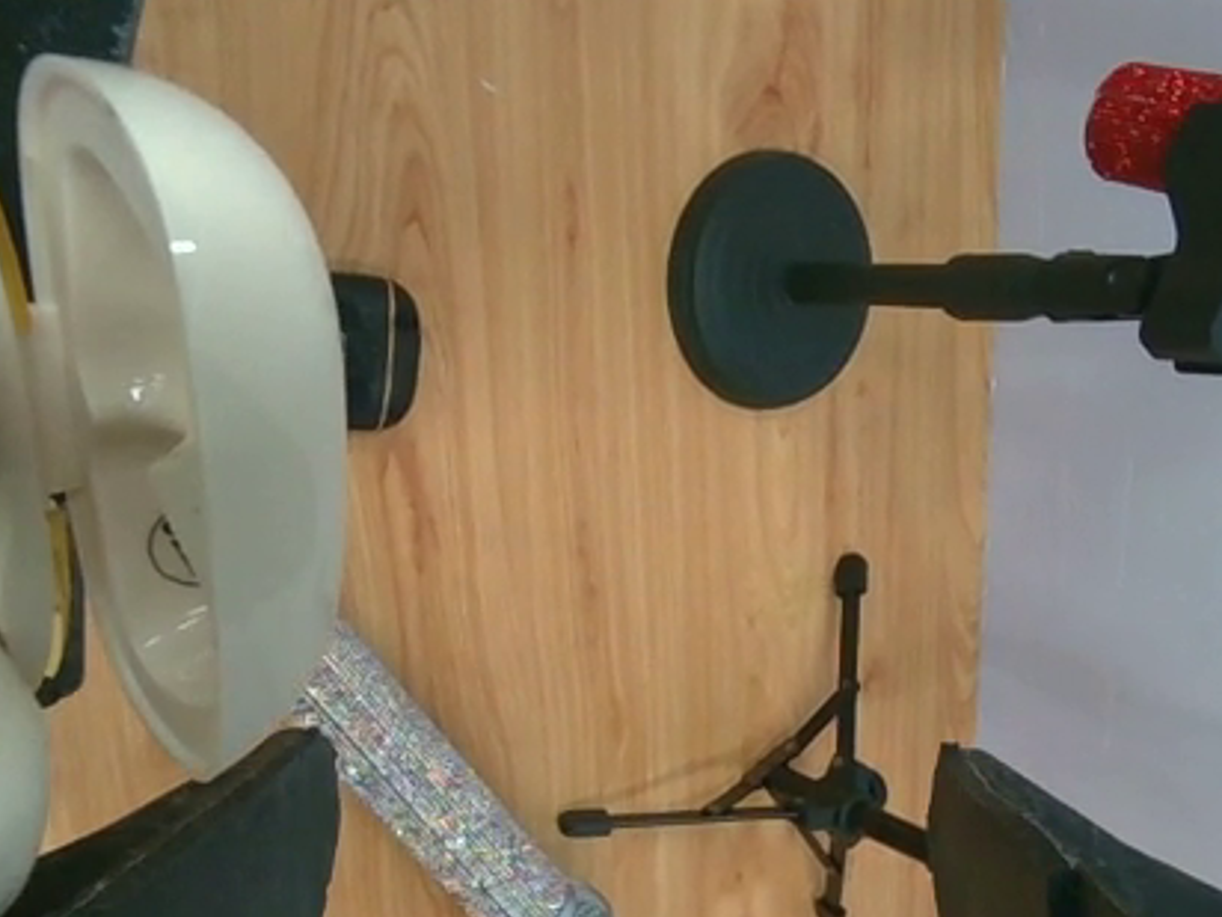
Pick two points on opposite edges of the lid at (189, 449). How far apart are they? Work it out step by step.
Physical size ≈ 4.8 cm
Endpoints: (174, 87), (204, 775)
Apparent size = sqrt((204 - 174)^2 + (775 - 87)^2) = 689 px
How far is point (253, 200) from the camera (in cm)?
7.5
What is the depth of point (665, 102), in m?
0.514
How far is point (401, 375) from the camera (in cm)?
44.3
